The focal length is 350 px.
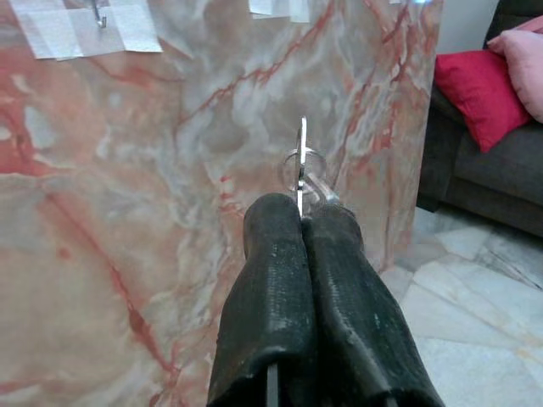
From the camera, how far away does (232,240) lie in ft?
1.535

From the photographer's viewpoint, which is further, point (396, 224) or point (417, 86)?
point (396, 224)

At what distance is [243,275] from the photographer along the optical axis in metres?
0.069

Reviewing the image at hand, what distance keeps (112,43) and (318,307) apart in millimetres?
314

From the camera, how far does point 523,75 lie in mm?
1046

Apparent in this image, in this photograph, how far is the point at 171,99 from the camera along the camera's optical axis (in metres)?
0.343

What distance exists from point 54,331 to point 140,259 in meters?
0.103

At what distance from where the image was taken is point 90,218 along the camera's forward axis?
1.067ft

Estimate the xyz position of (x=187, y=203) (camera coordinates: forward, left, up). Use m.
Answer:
(0.397, 0.102, 0.002)

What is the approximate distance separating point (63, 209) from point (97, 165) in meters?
0.049

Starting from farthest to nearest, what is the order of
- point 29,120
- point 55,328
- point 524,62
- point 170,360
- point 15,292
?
point 524,62 > point 170,360 > point 55,328 > point 15,292 > point 29,120

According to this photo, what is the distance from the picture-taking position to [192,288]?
1.460 feet

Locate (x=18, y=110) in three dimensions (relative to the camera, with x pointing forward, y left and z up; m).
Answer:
(0.262, 0.198, 0.073)

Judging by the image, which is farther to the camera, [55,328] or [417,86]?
[417,86]

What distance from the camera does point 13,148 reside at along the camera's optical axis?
0.878ft

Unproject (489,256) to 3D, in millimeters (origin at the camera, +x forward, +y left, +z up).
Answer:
(1209, -752, -183)

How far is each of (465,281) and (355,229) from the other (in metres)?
1.227

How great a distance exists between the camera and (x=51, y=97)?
0.897 feet

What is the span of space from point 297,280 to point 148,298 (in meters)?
0.386

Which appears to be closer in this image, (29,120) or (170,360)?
(29,120)

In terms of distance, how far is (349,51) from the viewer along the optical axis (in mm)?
514

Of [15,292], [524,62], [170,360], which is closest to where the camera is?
[15,292]

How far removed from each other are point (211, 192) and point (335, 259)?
14.23 inches
